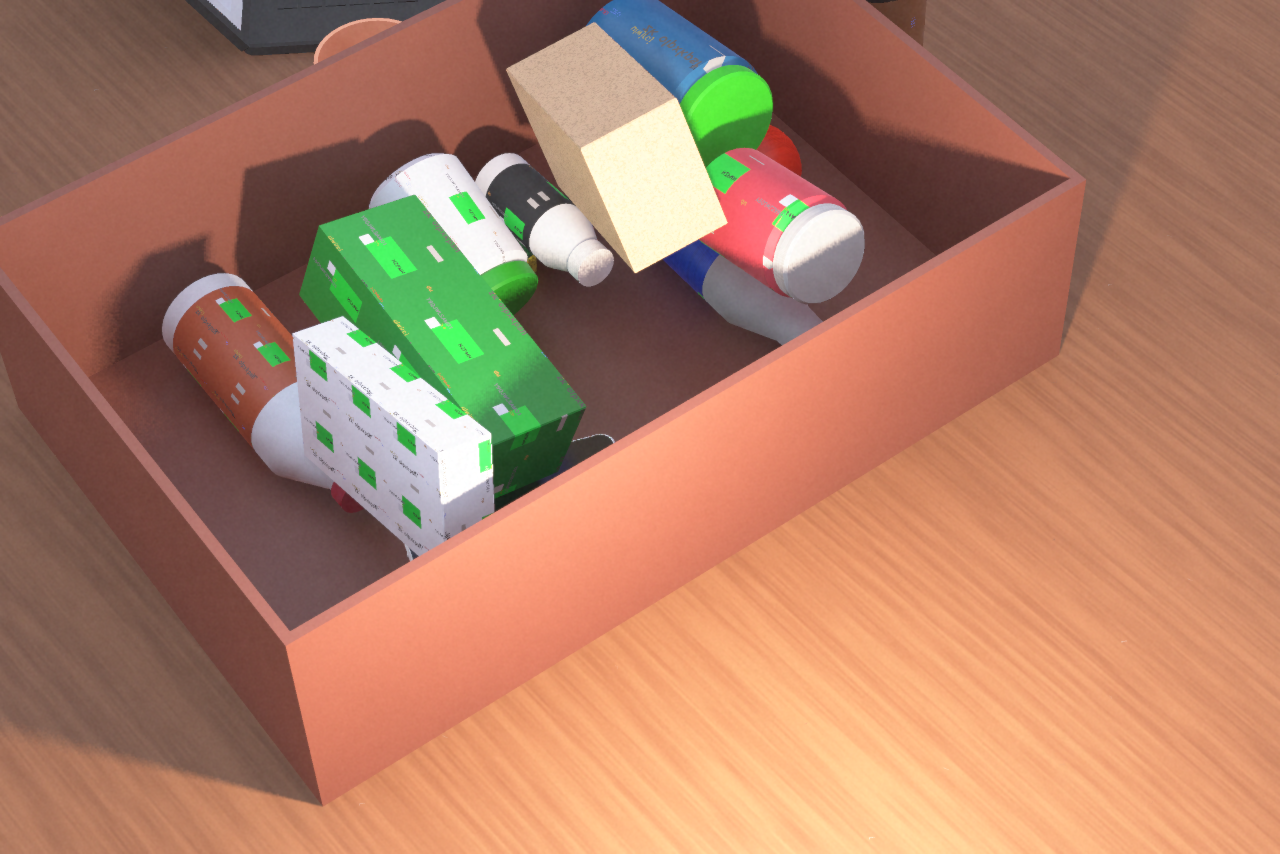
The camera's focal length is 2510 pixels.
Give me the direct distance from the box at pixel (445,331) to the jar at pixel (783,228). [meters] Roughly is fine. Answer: 0.2 metres.
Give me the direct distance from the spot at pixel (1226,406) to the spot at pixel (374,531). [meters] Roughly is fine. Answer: 0.6 metres.
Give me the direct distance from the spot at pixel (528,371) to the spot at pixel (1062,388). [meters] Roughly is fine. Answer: 0.4 metres.
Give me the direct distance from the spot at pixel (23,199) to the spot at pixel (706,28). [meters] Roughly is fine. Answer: 0.5 metres.
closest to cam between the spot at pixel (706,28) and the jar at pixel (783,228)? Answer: The jar at pixel (783,228).
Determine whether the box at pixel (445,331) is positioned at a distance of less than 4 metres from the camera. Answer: Yes.
